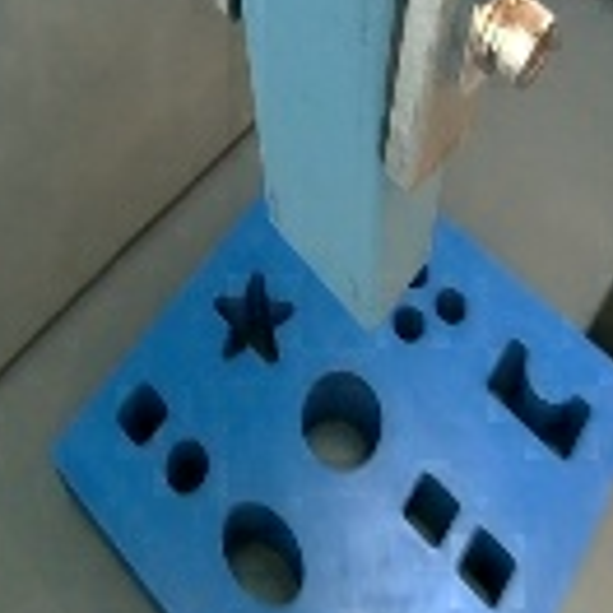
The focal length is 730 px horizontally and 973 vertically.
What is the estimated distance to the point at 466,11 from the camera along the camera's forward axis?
11.0 cm

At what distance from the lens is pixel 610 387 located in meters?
0.40

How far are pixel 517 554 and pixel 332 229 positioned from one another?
23.3cm

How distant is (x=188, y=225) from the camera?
1.607ft

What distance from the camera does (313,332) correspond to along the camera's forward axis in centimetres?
40.6

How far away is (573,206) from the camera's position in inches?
20.00

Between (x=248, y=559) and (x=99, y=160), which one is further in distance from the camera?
(x=99, y=160)

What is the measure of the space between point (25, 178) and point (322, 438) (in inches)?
8.37

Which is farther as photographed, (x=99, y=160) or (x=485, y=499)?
(x=99, y=160)

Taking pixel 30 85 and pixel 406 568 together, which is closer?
pixel 406 568

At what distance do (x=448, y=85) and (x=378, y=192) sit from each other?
0.107 feet

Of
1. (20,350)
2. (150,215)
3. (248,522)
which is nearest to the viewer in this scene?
(248,522)

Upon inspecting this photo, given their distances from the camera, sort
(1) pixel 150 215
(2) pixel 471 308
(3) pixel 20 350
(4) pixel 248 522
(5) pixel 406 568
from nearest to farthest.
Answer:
(5) pixel 406 568 → (4) pixel 248 522 → (2) pixel 471 308 → (3) pixel 20 350 → (1) pixel 150 215

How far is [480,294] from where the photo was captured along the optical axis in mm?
418

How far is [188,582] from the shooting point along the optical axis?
1.156 ft

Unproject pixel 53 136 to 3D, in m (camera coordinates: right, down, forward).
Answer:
(-0.156, -0.078, 0.438)

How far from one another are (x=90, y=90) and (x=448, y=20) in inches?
14.96

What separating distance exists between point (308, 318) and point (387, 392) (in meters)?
0.05

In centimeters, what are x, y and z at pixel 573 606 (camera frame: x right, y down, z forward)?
(14.3, 11.9, 40.6)

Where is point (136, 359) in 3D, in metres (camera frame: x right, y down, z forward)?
(-0.092, 0.021, 0.395)

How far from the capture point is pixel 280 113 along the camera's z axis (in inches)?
6.42

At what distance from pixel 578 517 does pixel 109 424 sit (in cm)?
23.9

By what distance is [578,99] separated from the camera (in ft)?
1.80
